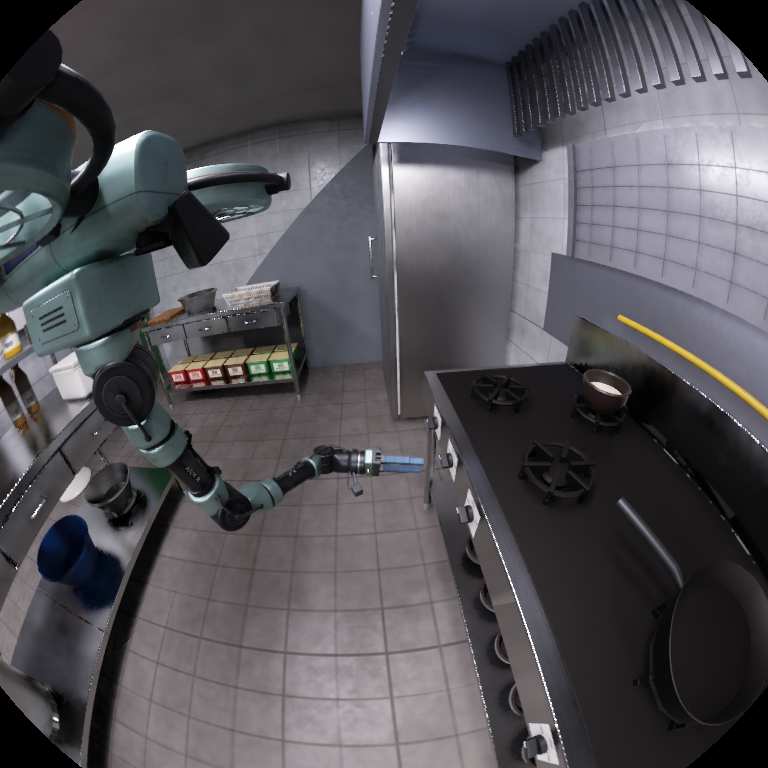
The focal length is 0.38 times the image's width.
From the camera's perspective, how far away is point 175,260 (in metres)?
2.46

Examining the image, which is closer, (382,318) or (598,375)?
(598,375)

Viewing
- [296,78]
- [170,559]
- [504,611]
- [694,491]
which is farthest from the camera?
[296,78]

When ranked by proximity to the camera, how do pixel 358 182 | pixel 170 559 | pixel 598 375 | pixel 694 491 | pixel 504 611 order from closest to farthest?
pixel 504 611
pixel 694 491
pixel 598 375
pixel 170 559
pixel 358 182

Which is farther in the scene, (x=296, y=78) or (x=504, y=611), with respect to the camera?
(x=296, y=78)

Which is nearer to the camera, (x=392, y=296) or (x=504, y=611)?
(x=504, y=611)

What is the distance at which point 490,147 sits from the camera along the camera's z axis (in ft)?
3.35

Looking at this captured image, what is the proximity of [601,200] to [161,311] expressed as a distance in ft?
13.03

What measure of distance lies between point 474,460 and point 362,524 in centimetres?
93.2

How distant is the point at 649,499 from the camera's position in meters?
0.45

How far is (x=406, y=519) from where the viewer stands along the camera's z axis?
1.38 m

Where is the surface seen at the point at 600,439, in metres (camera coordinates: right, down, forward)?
(0.605, 0.155, 0.658)

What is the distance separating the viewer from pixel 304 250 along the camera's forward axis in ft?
7.90

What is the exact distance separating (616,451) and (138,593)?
2.07 metres

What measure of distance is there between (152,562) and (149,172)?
1.75m

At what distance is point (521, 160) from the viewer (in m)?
1.22

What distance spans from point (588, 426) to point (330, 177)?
111.97 inches

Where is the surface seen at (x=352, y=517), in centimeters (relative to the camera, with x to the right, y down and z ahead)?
(-16.1, 68.4, 139.8)

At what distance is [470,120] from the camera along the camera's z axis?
3.115ft

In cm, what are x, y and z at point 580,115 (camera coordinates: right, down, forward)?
(83.1, -113.5, 66.4)

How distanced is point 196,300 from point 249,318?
570 mm

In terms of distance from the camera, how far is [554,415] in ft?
2.54

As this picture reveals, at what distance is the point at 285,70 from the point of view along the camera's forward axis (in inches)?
40.66
